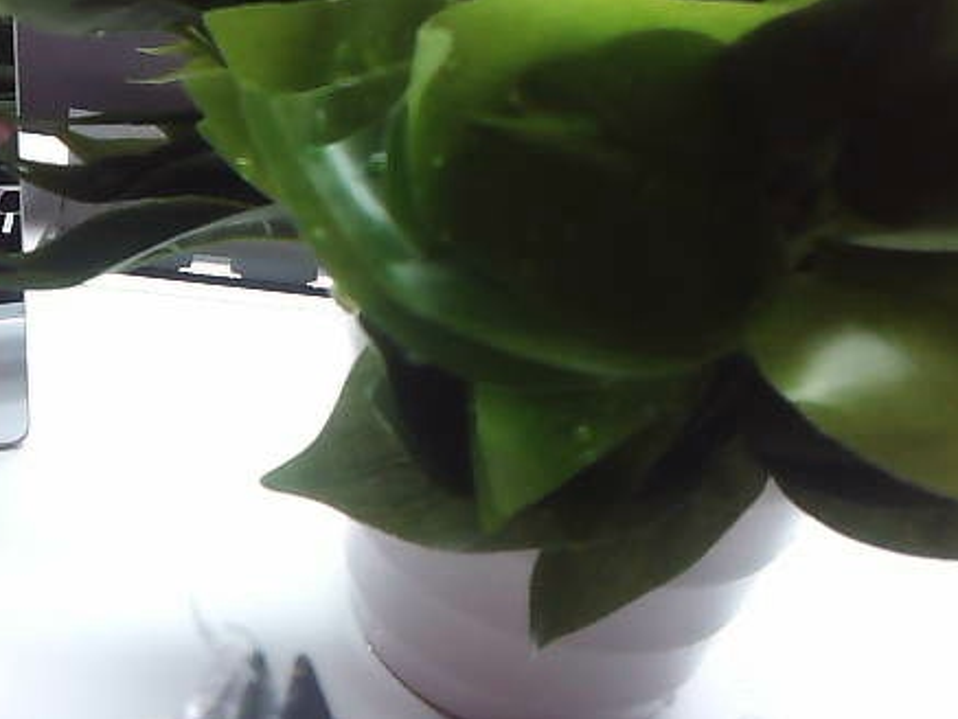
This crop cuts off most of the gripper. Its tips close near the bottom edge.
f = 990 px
### How far into the scene is the potted plant at (592, 163), counting from the camera? Use a full sentence.
From the look of it, the potted plant at (592, 163) is 5.2 inches from the camera.

### Determine the left-right offset of the potted plant at (592, 163) from the fingertips. Use a full sentence.
The horizontal offset in the image from the tool tip to the potted plant at (592, 163) is 1.5 inches right.

### Compute the up-down displacement of the potted plant at (592, 163) from the gripper's pointing axis in the tool frame. Use a full sentence.
In the end effector frame, the vertical misalignment between the approach axis and the potted plant at (592, 163) is 1.2 inches up.

